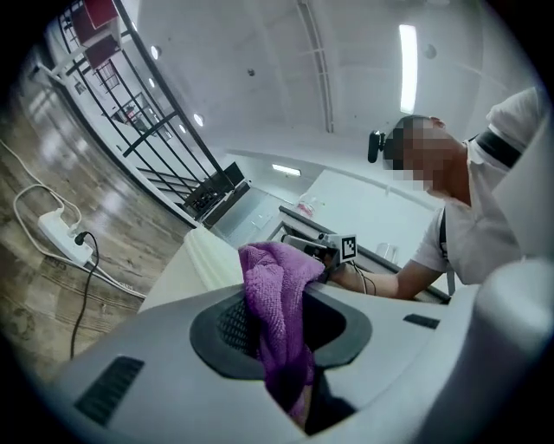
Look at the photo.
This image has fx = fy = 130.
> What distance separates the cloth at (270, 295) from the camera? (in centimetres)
approximately 8.4 cm
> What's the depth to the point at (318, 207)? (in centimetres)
approximately 143.6 cm
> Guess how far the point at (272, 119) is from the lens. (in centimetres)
approximately 340.0 cm
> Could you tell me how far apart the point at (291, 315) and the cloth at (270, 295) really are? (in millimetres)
approximately 22 mm
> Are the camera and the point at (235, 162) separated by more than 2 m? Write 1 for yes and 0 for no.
1
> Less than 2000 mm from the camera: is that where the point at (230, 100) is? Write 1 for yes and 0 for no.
0
